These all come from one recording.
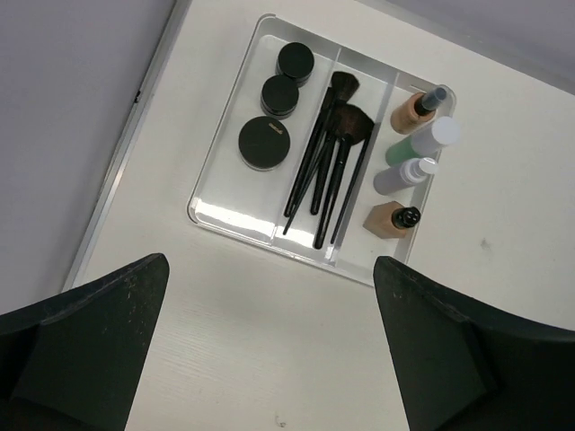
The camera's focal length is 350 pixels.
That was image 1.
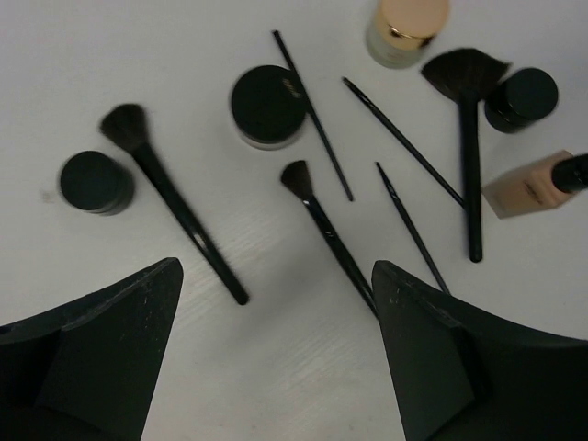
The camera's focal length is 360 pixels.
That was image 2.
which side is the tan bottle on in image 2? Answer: right
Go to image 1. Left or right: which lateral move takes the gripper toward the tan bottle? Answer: right
